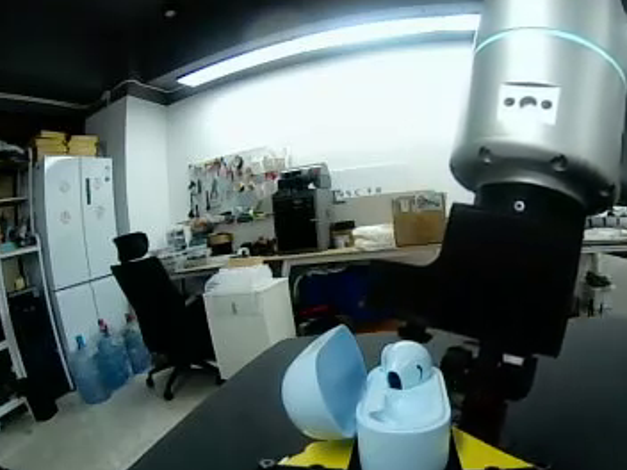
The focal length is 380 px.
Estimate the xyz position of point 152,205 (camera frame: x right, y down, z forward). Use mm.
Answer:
(-1683, -343, 3643)

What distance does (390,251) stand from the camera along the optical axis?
92.61 inches

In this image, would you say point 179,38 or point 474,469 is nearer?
point 474,469

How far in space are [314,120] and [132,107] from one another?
1.917 metres

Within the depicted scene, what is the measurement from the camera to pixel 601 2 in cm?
13.7

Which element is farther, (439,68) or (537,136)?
(439,68)

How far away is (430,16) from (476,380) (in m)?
2.962

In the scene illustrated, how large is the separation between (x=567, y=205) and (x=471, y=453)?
12.7 cm

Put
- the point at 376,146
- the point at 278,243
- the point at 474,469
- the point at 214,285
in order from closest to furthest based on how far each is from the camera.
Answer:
the point at 474,469 < the point at 214,285 < the point at 278,243 < the point at 376,146

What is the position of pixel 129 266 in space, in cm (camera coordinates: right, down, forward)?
(-114.4, 14.4, 210.8)

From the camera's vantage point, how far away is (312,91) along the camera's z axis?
3.326m

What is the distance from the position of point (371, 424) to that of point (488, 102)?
6.01 inches

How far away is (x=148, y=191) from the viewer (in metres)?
3.608

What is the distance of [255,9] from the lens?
2.963 m

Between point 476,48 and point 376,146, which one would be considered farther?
point 376,146

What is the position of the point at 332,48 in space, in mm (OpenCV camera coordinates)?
(76, -1705, 3160)

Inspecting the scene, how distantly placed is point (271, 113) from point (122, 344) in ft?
7.855

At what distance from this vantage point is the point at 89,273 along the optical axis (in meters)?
2.888

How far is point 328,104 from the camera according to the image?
3271mm

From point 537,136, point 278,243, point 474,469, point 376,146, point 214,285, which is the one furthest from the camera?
point 376,146

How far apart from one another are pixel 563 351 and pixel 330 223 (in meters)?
2.602

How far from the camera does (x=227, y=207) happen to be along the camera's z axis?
3603 mm

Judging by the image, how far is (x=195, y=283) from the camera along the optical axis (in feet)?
11.645
